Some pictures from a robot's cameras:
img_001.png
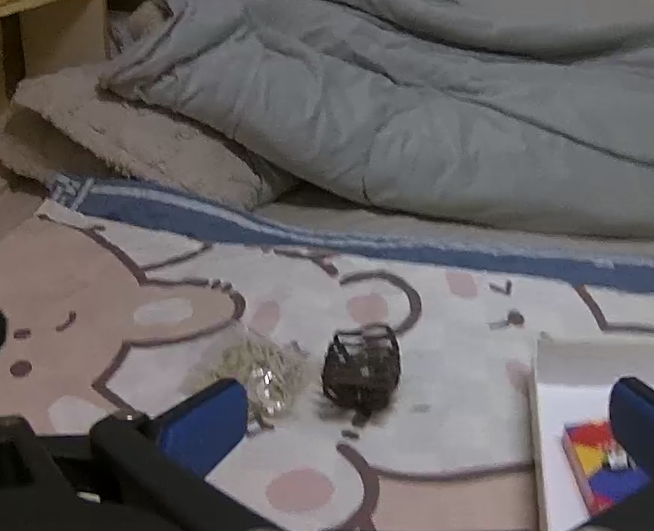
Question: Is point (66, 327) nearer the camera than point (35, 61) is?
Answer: yes

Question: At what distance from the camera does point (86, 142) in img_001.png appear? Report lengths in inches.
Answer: 28.1

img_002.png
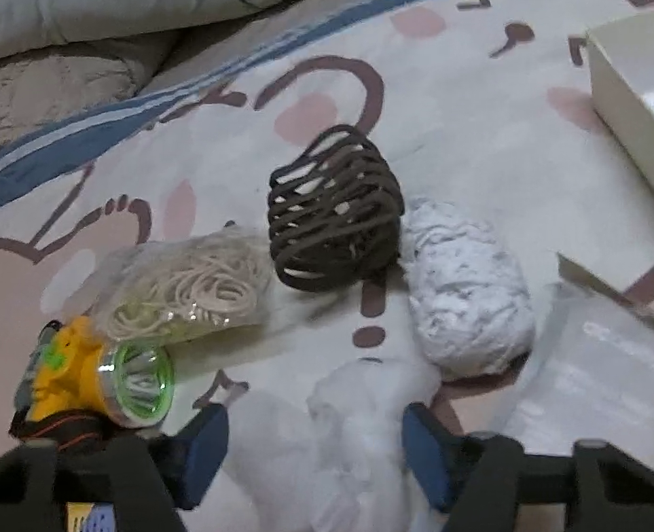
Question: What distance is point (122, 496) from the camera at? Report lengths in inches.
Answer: 2.7

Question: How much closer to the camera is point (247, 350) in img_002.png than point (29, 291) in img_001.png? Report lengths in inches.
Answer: 13.1

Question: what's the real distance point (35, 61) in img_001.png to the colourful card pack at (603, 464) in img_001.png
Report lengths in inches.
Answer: 49.1

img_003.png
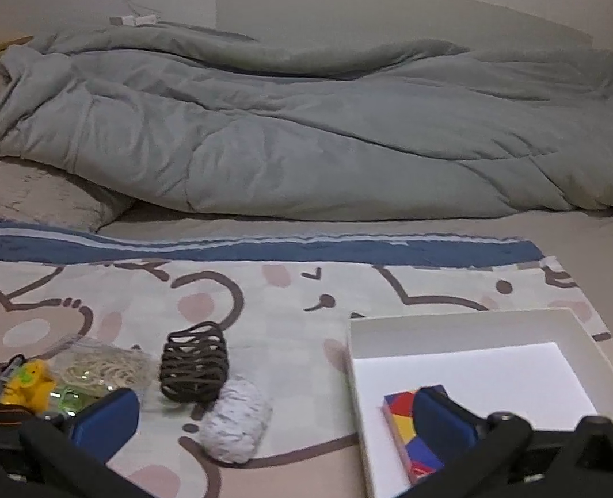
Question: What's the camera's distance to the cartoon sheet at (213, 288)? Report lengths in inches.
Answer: 19.4

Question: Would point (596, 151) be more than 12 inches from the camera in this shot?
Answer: yes

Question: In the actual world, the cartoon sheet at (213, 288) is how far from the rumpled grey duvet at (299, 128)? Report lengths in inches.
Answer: 13.7

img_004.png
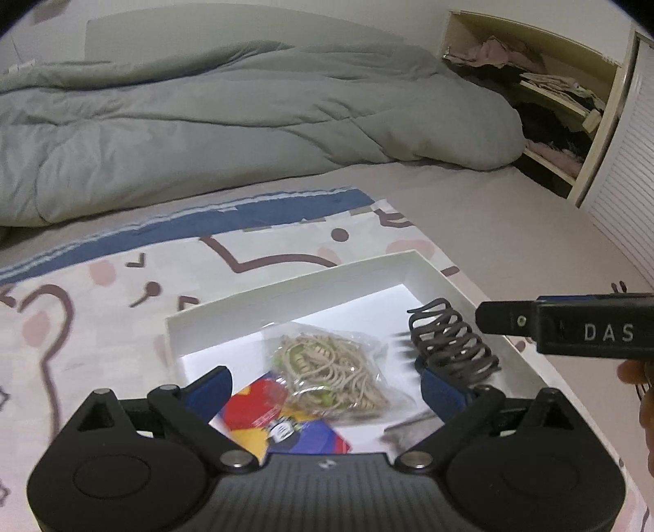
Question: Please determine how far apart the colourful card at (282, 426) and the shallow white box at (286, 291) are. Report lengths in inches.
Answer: 4.7

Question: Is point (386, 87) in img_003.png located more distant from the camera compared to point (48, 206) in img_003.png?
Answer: yes

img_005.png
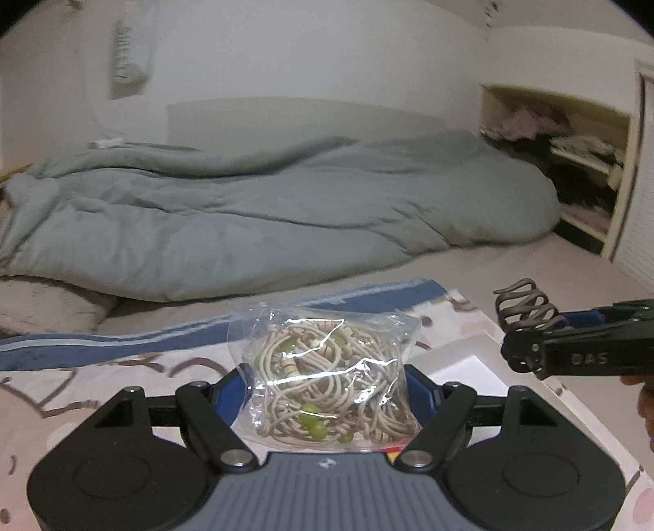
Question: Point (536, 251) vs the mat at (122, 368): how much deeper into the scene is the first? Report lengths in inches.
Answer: 18.9

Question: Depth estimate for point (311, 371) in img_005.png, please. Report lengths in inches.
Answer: 5.6

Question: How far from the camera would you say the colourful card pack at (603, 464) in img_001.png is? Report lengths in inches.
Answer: 14.3

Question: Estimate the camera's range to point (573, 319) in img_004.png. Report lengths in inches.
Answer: 3.4

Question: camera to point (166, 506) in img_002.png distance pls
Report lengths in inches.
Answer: 2.6

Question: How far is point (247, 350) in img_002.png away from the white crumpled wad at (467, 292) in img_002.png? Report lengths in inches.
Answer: 4.6

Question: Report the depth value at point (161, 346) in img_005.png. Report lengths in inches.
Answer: 16.6

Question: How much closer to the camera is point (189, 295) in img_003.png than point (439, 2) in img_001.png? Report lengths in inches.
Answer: 21.3

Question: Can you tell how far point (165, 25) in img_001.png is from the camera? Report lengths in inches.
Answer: 27.4

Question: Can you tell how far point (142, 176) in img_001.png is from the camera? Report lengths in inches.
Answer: 28.2

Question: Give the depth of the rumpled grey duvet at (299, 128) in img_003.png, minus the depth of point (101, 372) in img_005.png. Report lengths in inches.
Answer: 14.0

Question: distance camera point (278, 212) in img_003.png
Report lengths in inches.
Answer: 26.7

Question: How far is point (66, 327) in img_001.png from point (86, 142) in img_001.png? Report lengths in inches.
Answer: 11.4

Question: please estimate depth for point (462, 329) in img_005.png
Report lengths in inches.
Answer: 19.6

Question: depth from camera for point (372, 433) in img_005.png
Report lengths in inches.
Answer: 5.2

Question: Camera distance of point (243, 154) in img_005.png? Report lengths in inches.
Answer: 30.6

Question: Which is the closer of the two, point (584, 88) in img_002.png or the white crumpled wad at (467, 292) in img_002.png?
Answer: white crumpled wad at (467, 292) in img_002.png

